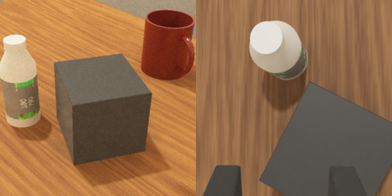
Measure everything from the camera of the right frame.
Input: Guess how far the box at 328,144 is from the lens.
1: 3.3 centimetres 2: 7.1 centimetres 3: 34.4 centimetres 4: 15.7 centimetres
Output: 3
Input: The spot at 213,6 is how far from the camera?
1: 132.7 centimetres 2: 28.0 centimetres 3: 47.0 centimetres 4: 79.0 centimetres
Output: 3
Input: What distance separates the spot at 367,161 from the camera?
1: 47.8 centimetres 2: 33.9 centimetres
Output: 2
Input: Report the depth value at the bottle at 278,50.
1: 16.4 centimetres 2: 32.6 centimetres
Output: 2
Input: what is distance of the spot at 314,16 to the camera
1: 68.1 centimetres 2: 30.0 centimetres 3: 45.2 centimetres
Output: 3
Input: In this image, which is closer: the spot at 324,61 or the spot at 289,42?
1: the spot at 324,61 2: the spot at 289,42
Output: 2
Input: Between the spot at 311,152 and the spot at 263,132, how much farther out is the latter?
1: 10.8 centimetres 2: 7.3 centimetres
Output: 1
